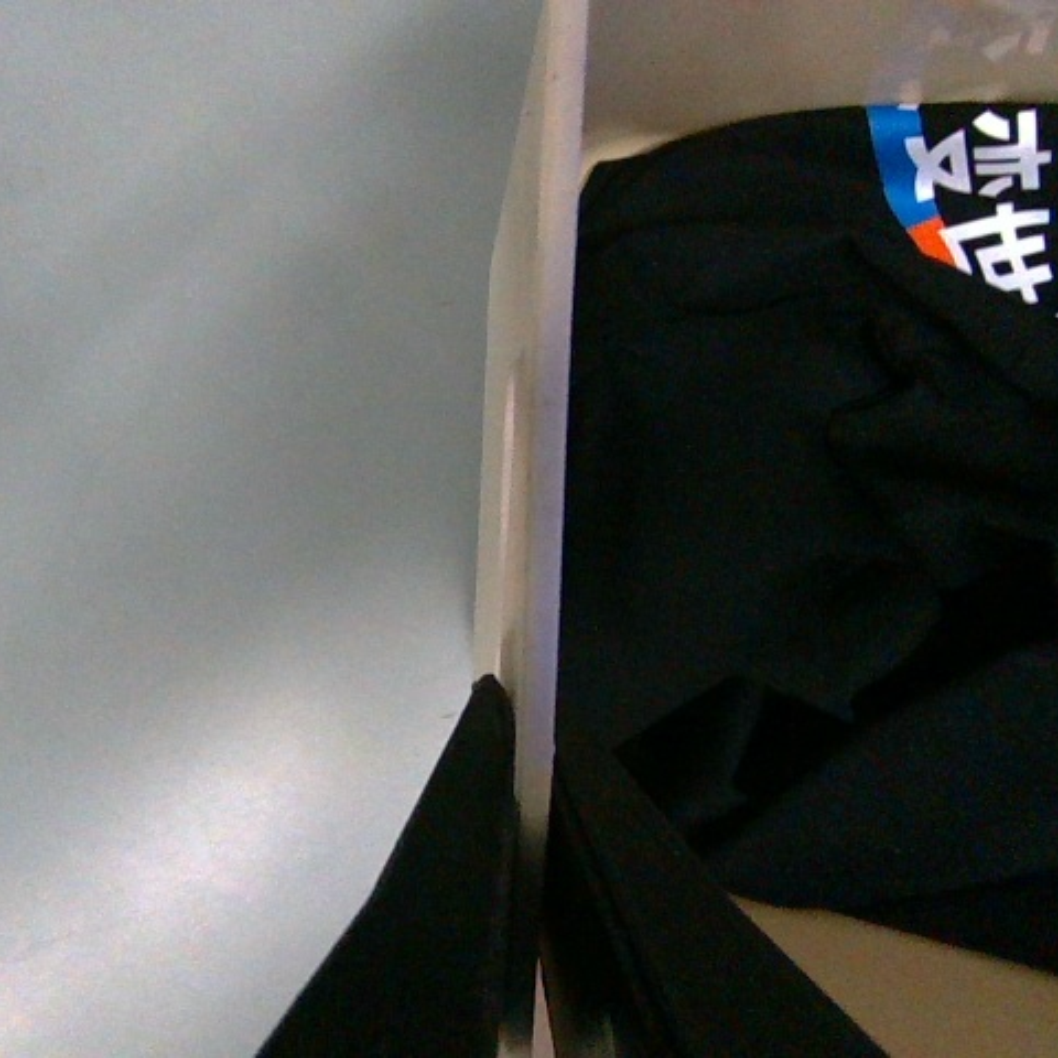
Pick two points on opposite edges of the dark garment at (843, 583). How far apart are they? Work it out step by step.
Physical size ≈ 23.9 cm
Edges: (843, 111), (843, 909)
Apparent size = 909 - 111 = 798 px
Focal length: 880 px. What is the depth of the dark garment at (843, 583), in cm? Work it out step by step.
Distance = focal length · physical size / apparent size = 880 · 23.9 / 798 = 26.4 cm
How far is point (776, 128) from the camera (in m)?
0.263
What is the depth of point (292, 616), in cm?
32.7
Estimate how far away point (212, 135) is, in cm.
31.3
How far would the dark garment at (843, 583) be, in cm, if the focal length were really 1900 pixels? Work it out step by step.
Distance = focal length · physical size / apparent size = 1900 · 23.9 / 798 = 56.9 cm
